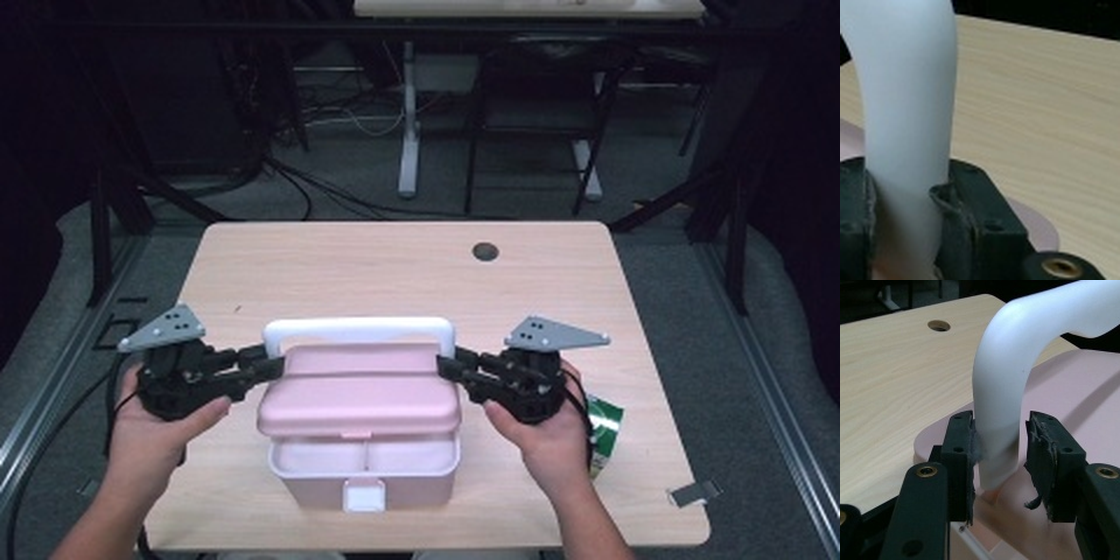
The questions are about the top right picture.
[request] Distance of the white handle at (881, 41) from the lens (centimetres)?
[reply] 8.3 cm
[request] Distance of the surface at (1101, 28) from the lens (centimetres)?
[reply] 180.6 cm
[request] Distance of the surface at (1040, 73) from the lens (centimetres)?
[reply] 54.2 cm
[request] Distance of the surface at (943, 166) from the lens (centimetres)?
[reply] 9.2 cm
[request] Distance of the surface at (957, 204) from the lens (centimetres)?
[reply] 8.5 cm
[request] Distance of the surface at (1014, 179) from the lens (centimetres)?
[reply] 40.8 cm
